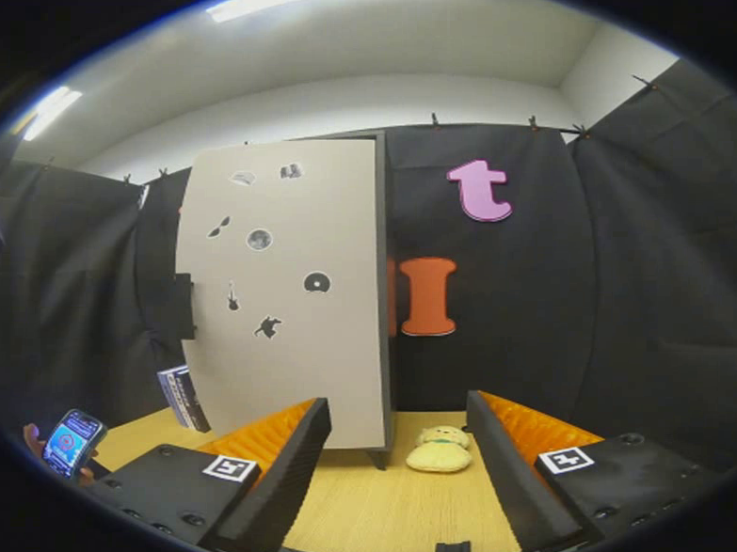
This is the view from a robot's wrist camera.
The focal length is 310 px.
Distance between the tall pale cabinet seen at x=283, y=304 and the spot at pixel x=219, y=272 please
In mm, please. Answer: 129
the spot at pixel x=501, y=388 further from lens than the spot at pixel x=219, y=272
Return a boolean. Answer: True
Tell me the distance from the camera to the tall pale cabinet seen at x=283, y=304. In mm, please. Answer: 467
How far off is the spot at pixel x=378, y=313 from whoever took this picture, in mm? Answer: 462
Depth of the spot at pixel x=253, y=381 from the viewer, in mm? Answer: 466
the spot at pixel x=196, y=305 further than 270 mm from cam
Return a boolean. Answer: True
Work out whether the spot at pixel x=612, y=465 or the spot at pixel x=375, y=256 is the more distant one. Answer: spot at pixel x=375, y=256
